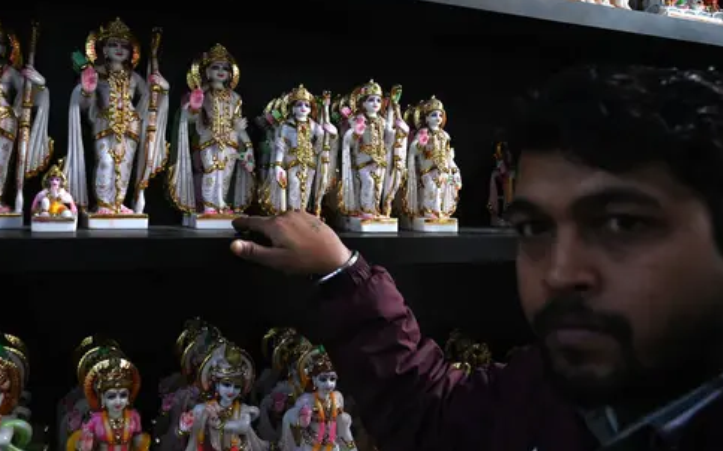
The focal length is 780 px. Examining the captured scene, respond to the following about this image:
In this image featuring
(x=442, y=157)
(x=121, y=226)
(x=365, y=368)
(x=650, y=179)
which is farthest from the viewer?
(x=442, y=157)

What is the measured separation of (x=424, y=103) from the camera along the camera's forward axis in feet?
4.92

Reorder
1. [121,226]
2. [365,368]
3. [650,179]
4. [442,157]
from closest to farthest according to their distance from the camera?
[650,179], [365,368], [121,226], [442,157]

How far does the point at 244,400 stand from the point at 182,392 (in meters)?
0.15

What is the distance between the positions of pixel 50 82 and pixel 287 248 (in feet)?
1.98

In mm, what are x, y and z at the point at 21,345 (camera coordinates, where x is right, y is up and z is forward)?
(-533, -189, 1230)

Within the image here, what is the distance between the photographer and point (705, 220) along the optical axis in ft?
1.92

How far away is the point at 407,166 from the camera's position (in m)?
1.48

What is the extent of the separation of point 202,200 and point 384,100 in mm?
383

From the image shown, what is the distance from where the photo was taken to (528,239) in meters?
0.66

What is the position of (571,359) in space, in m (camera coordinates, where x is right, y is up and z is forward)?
(0.17, -0.11, 0.62)

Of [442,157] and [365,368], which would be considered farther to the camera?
[442,157]

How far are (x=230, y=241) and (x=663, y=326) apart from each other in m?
0.67

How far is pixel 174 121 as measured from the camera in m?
1.35

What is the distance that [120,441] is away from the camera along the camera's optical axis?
1.21m

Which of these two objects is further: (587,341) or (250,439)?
(250,439)

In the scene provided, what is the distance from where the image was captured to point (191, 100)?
1.29 metres

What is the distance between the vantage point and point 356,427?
1.48 m

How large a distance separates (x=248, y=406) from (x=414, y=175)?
525 mm

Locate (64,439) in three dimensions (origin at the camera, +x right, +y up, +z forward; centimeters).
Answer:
(-47, -34, 125)

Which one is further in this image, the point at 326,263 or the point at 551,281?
the point at 326,263

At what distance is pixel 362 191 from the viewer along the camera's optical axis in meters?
1.41

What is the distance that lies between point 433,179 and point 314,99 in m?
0.28
